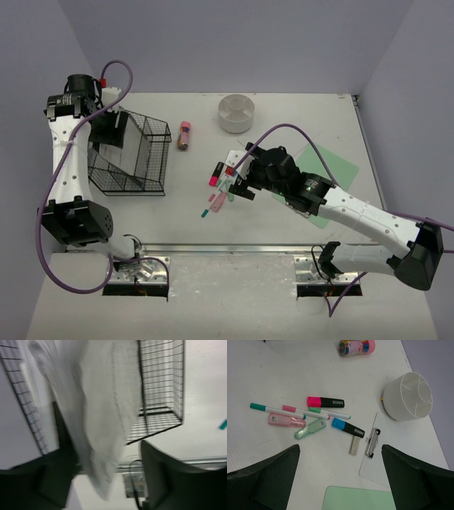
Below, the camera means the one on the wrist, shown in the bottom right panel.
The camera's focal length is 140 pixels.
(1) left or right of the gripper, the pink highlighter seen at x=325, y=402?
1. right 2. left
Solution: 2
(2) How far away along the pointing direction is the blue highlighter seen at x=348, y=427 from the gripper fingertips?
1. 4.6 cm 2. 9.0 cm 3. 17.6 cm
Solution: 3
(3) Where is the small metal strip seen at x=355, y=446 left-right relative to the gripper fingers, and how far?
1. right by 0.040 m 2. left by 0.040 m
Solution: 1
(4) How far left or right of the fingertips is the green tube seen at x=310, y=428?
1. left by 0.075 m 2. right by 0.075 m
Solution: 1
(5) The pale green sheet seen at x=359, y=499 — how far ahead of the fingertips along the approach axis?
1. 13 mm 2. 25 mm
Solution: 2
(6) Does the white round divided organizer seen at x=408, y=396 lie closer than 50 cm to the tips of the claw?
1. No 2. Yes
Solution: 2
